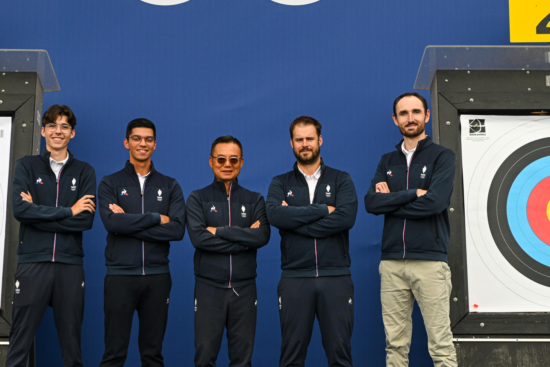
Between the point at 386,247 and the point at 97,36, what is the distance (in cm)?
229

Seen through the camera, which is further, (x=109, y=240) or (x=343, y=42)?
(x=343, y=42)

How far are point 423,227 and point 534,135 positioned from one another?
3.12 feet

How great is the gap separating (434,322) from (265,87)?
1860mm

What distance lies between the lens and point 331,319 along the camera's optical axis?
3.81m

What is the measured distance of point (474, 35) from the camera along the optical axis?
503 centimetres

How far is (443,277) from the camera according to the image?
12.7 ft

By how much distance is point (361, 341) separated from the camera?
4.82 meters

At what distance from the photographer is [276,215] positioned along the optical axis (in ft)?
12.5

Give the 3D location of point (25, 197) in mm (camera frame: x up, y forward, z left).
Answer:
(-64, 3777, 1177)

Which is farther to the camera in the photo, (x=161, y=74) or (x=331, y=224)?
(x=161, y=74)

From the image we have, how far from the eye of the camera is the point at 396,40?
5.02 m

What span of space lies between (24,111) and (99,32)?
0.98 meters

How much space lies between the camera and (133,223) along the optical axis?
3.74 metres

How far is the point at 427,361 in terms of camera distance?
4.73m

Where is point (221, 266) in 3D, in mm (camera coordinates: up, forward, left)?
(-392, 3835, 254)

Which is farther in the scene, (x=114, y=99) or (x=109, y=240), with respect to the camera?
(x=114, y=99)

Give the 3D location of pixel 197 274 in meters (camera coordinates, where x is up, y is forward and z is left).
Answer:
(-0.44, 3.93, 0.38)

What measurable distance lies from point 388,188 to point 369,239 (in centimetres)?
94

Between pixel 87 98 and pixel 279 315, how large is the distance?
1.76m

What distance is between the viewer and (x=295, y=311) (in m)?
3.82
